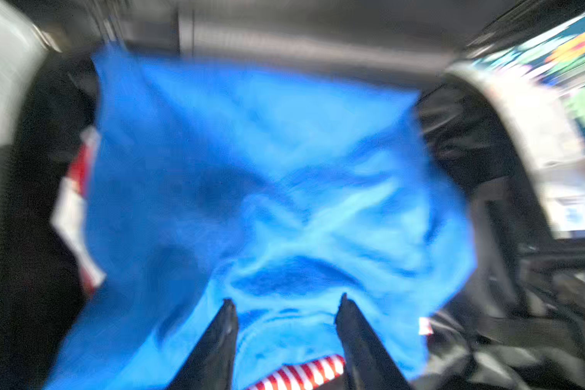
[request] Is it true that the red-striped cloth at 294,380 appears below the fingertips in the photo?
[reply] yes
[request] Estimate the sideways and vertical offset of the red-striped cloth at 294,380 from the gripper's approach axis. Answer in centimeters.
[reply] right 0.3 cm, then down 12.5 cm
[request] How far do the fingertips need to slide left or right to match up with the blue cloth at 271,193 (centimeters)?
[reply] left 1.2 cm
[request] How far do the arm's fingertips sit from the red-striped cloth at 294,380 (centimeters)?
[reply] 13.2 cm
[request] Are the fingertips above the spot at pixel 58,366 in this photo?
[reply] yes
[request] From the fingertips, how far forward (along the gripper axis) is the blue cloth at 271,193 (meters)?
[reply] 0.077 m
